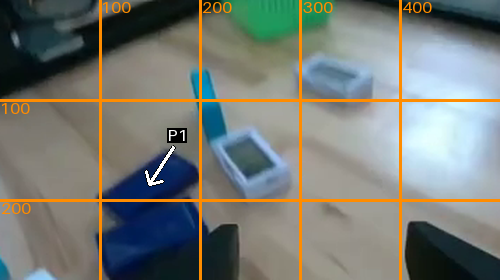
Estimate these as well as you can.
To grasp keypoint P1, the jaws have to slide left.
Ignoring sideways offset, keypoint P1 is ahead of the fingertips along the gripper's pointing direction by 7.3 inches.
